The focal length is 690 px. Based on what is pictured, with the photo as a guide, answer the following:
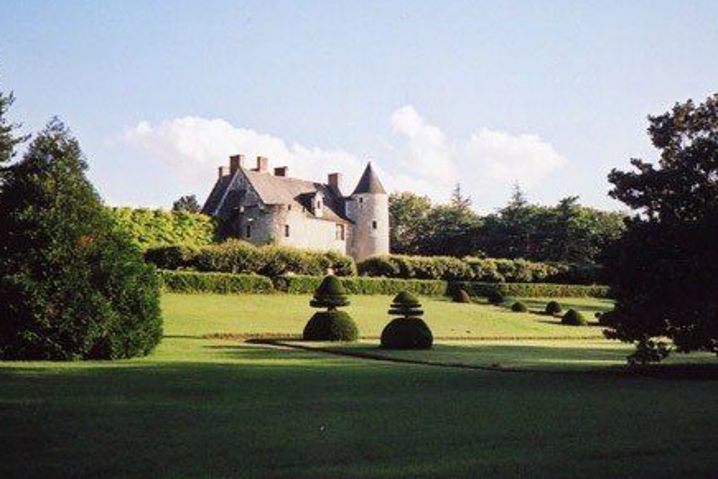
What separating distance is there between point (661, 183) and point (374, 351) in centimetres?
1206

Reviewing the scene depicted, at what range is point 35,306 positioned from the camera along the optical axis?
59.6 feet

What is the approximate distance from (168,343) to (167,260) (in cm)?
2331

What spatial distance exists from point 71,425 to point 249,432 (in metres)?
2.11

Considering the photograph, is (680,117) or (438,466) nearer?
(438,466)

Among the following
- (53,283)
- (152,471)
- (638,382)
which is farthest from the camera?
(53,283)

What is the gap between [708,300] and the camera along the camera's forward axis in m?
16.9

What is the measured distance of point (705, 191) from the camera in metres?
18.3

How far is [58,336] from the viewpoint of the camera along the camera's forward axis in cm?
1834

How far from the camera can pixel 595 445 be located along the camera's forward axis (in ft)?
24.2

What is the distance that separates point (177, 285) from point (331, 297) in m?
13.4

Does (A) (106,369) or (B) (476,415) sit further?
(A) (106,369)

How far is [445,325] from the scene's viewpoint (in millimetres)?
39579

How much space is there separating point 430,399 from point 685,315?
29.6 ft

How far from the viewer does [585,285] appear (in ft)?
211

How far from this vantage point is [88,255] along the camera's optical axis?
19258mm

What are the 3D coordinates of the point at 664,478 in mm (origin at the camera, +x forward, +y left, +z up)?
(5891, -2621, -2048)

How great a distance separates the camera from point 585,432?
8216 millimetres

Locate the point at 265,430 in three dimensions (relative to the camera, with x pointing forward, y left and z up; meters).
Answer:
(8.09, 1.06, -2.19)

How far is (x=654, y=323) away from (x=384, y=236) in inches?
2070

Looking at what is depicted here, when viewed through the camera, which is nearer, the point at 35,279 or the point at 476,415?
the point at 476,415

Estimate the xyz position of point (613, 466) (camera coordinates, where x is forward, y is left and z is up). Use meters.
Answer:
(6.32, -2.34, -2.08)

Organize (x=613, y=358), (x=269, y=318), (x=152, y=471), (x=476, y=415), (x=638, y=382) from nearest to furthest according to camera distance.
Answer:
(x=152, y=471)
(x=476, y=415)
(x=638, y=382)
(x=613, y=358)
(x=269, y=318)
